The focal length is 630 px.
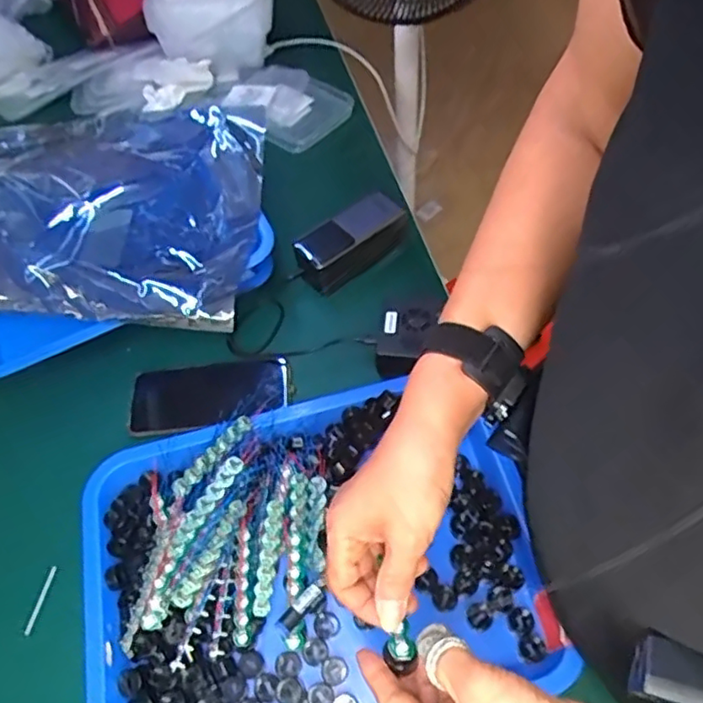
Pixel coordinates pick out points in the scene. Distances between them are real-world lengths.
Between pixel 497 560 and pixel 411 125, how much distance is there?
820 mm

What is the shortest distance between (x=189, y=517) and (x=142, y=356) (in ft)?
0.685

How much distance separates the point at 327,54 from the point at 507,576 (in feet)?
2.700

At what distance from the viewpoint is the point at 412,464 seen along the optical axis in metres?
0.363

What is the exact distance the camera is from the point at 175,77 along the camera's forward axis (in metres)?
0.867

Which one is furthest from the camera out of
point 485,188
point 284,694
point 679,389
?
point 485,188

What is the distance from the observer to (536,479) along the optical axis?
34.9 centimetres

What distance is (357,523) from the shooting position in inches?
14.30

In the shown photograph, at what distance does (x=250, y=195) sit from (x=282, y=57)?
376 millimetres

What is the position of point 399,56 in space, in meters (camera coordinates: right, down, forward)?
(0.079, -0.470, 1.043)

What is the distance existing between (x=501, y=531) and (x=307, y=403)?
21.5cm

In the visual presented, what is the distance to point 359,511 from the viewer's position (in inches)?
14.31

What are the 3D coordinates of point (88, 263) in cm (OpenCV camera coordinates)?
(-26.9, -8.8, 65.6)

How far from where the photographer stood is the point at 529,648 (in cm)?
48.6

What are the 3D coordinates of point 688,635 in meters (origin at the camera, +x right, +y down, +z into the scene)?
(0.157, 0.132, 0.279)

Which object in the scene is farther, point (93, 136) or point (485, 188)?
point (485, 188)

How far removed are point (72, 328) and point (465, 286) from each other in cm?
41.9

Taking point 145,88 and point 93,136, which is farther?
point 145,88

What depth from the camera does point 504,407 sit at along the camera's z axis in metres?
0.396

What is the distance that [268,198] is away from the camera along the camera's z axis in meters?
0.703

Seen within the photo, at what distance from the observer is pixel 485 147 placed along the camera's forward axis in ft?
6.182

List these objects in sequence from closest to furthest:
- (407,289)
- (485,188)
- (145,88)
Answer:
1. (407,289)
2. (145,88)
3. (485,188)

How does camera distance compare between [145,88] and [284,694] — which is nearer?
[284,694]
